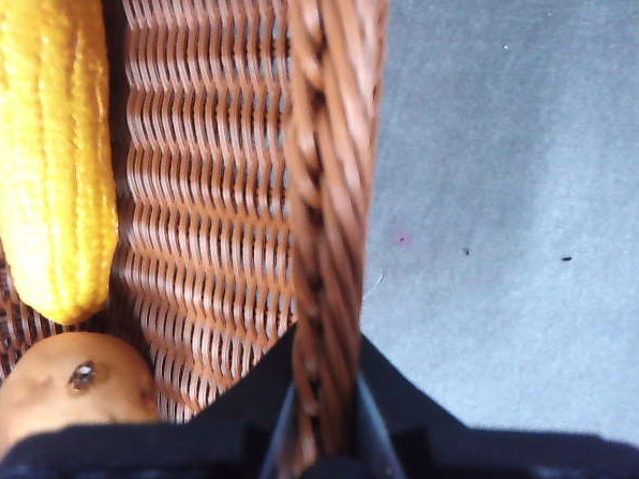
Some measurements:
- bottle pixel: No bottle in view
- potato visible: True
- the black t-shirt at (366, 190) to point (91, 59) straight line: Not in frame
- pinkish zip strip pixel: Pinkish zip strip not visible
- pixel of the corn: (46, 144)
